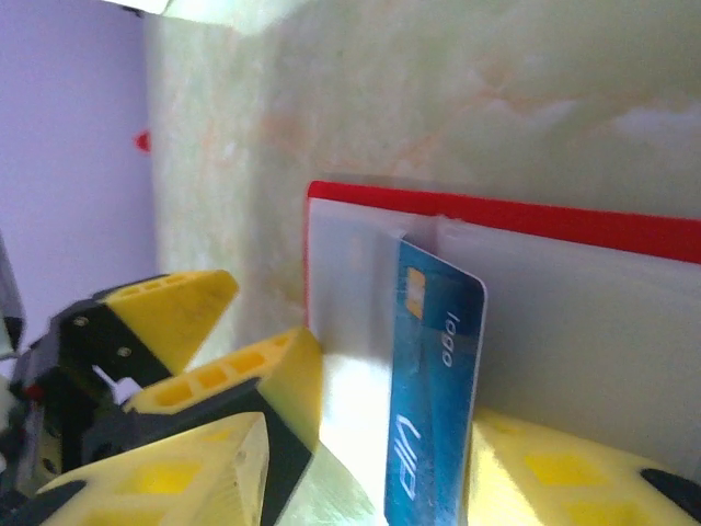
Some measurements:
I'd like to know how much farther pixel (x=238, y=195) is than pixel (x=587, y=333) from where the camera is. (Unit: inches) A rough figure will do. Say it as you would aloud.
Seven inches.

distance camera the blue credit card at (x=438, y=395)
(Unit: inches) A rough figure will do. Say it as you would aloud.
Four inches.

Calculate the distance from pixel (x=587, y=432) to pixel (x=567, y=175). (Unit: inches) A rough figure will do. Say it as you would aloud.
Two inches.

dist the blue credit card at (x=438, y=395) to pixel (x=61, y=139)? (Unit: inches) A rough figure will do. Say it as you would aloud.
Twenty-four inches.

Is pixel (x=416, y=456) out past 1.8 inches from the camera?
Yes.

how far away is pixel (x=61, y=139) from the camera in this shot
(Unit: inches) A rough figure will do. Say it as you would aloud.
Twenty-one inches.

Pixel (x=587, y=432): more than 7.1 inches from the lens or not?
No.

